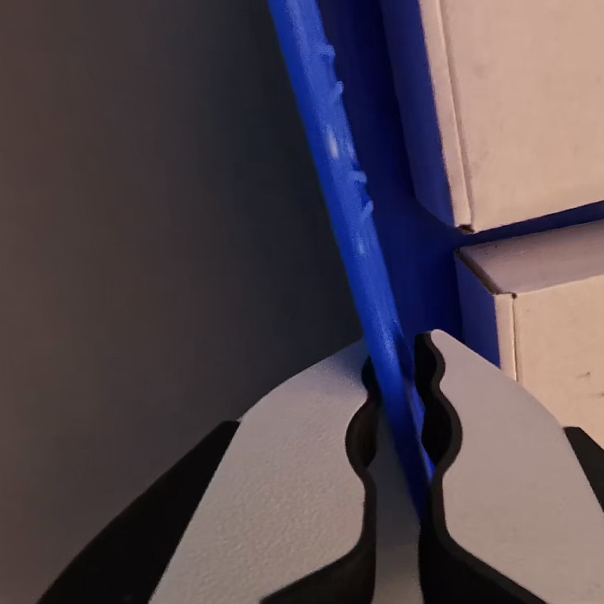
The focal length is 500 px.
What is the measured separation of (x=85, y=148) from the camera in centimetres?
18.4

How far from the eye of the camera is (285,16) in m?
0.087

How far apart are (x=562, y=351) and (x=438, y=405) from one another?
0.253 ft

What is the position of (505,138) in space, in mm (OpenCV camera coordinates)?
(53, -41, 127)

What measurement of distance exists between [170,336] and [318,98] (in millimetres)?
135

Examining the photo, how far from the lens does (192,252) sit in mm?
195

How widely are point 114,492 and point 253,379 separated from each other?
0.268 ft

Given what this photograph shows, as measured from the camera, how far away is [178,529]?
0.075 metres

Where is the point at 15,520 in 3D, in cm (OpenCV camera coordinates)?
(-11.9, 9.6, 23.2)

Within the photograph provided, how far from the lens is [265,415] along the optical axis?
0.098 m

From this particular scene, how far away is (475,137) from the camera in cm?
12.7

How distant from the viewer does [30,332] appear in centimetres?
20.4

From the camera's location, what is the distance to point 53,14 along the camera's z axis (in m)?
0.172

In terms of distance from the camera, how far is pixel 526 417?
0.088 meters

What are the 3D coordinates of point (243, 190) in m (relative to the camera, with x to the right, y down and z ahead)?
(-0.017, -0.036, 0.187)
